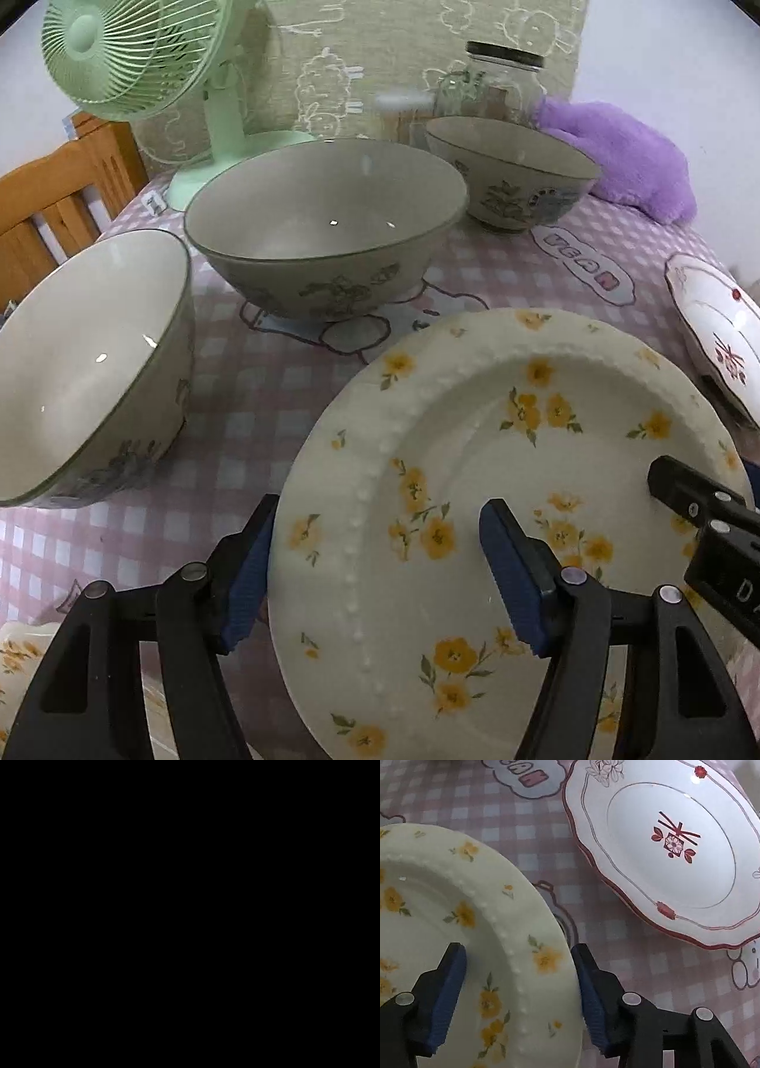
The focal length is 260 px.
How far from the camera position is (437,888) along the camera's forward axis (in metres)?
0.116

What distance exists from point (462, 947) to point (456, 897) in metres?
0.025

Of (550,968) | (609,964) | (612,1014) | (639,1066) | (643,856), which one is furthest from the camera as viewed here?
(643,856)

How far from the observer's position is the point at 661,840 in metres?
0.174

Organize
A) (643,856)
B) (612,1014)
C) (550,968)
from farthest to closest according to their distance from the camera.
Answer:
(643,856) > (550,968) > (612,1014)

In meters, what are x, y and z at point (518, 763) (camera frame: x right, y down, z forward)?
(-0.041, -0.133, 0.194)

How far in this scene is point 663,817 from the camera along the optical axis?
0.183m

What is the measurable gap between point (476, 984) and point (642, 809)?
16.7cm

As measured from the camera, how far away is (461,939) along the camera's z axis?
0.119 meters

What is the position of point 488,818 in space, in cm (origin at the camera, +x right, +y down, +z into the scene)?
(-5.7, -6.8, 16.7)

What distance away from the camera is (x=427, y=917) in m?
0.123

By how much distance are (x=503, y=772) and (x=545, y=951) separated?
163 millimetres

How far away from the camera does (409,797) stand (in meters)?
0.167

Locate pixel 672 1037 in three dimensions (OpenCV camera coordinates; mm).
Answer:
(36, 41, 74)

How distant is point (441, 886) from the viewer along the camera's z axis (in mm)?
115

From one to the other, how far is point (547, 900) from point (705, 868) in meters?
0.121

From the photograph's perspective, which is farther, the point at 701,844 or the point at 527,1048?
the point at 701,844

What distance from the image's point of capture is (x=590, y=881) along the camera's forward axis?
160 millimetres

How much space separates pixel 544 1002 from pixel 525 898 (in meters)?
0.046

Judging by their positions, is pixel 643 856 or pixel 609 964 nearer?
pixel 609 964

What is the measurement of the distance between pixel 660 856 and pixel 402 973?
0.587 feet

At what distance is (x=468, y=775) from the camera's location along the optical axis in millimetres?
182

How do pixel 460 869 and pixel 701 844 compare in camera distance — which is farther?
pixel 701 844
